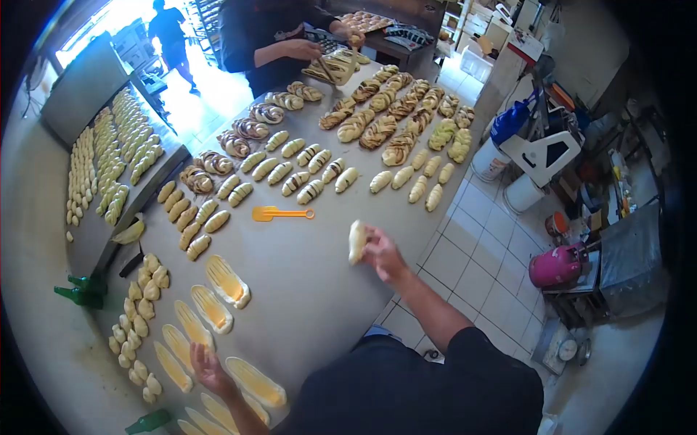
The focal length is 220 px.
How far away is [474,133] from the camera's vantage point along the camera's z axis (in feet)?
2.427

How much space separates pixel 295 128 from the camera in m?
0.804

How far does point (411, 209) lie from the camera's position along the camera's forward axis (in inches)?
26.02

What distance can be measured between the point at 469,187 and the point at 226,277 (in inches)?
72.35

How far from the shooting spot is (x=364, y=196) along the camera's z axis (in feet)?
2.206

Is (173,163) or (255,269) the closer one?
(255,269)

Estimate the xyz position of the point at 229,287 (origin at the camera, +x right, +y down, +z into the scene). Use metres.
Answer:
(-0.308, 0.198, 0.567)

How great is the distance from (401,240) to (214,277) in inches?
22.46

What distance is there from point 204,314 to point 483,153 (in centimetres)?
210.5

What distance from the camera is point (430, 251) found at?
1439mm

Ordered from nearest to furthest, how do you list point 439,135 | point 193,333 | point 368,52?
1. point 193,333
2. point 439,135
3. point 368,52

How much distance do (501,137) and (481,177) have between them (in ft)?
1.523

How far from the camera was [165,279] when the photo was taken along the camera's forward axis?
554 millimetres

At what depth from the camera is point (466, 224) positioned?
154.0 cm

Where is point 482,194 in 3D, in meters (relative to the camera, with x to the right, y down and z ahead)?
(1.252, -0.216, 1.609)

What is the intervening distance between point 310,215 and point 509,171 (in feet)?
7.161

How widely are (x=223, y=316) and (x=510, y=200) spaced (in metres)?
2.207

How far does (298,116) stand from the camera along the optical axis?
83.2 cm

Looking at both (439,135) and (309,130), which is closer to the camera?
(439,135)

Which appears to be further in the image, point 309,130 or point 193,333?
point 309,130

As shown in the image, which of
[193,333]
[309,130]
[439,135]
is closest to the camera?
[193,333]

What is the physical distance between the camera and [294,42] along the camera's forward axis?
21.62 inches

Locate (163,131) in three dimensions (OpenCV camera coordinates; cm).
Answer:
(-81.3, -41.4, 75.2)
